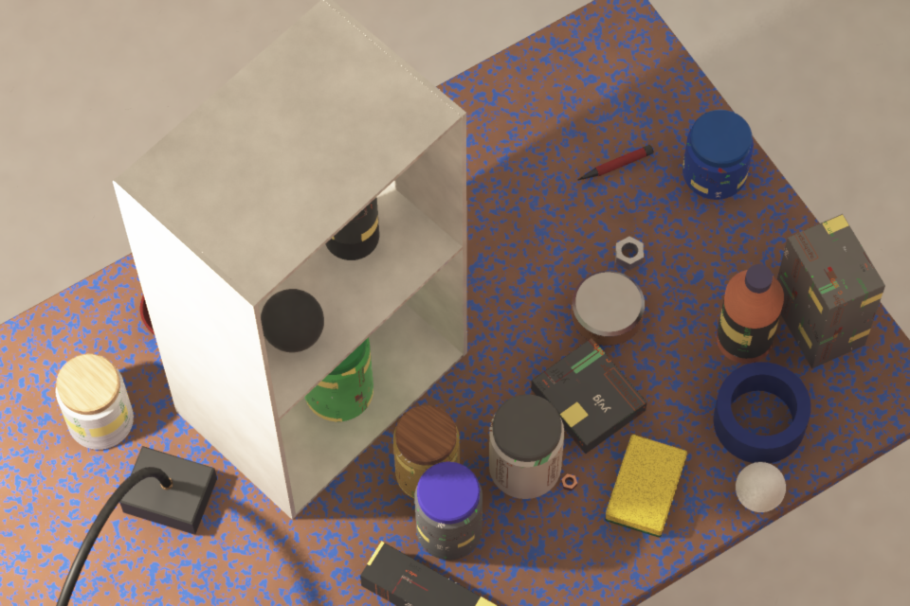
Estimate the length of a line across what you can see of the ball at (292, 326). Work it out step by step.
Actual size ~ 6.5 cm
Endpoints: (292, 289), (292, 351)
Size in pixels = 351 - 289 = 62 px
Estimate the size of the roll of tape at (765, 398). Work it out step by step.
Actual size ~ 11.7 cm
Endpoints: (749, 462), (774, 364)
Size in pixels = sqrt((774 - 749)**2 + (462 - 364)**2) = 101 px
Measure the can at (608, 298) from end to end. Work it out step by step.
Actual size ~ 8.9 cm
Endpoints: (608, 271), (608, 345)
Size in pixels = 345 - 271 = 74 px
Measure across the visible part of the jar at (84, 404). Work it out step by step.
Actual size ~ 7.4 cm
Endpoints: (62, 412), (125, 391)
Size in pixels = sqrt((125 - 62)**2 + (412 - 391)**2) = 66 px
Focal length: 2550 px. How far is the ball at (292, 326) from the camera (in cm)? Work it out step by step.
Distance from the camera = focal length * actual size / size in pixels = 2550 * 6.5 / 62 = 267.3 cm
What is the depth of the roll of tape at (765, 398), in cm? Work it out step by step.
Distance from the camera = focal length * actual size / size in pixels = 2550 * 11.7 / 101 = 295.4 cm
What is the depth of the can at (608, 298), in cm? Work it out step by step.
Distance from the camera = focal length * actual size / size in pixels = 2550 * 8.9 / 74 = 306.7 cm
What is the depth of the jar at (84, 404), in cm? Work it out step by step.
Distance from the camera = focal length * actual size / size in pixels = 2550 * 7.4 / 66 = 285.9 cm
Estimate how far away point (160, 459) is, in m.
2.90
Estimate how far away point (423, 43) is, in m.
4.16
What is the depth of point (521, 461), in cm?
281.5
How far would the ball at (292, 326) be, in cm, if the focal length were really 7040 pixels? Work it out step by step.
Distance from the camera = focal length * actual size / size in pixels = 7040 * 6.5 / 62 = 738.1 cm
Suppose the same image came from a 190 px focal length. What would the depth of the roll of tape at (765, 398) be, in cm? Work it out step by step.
Distance from the camera = focal length * actual size / size in pixels = 190 * 11.7 / 101 = 22.0 cm
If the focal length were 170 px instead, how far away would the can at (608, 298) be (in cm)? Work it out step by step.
Distance from the camera = focal length * actual size / size in pixels = 170 * 8.9 / 74 = 20.4 cm
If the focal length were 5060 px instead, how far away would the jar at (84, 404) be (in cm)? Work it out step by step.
Distance from the camera = focal length * actual size / size in pixels = 5060 * 7.4 / 66 = 567.3 cm
